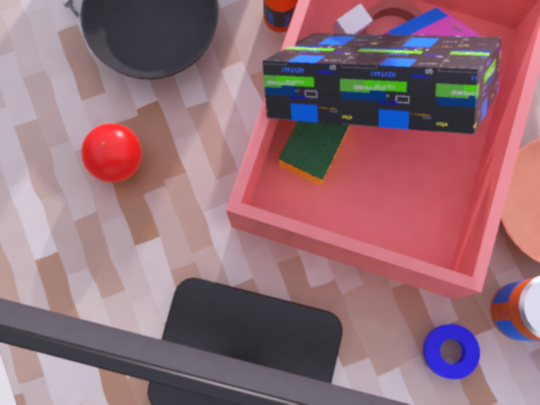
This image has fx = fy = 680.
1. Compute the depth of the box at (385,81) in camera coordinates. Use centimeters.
About 70.0 cm.
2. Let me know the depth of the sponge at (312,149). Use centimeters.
About 86.2 cm.
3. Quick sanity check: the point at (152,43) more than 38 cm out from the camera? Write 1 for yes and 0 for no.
1
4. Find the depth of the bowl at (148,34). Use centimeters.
About 93.5 cm.
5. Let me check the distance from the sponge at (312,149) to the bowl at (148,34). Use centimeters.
About 28.7 cm.
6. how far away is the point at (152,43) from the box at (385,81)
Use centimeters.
About 37.8 cm.
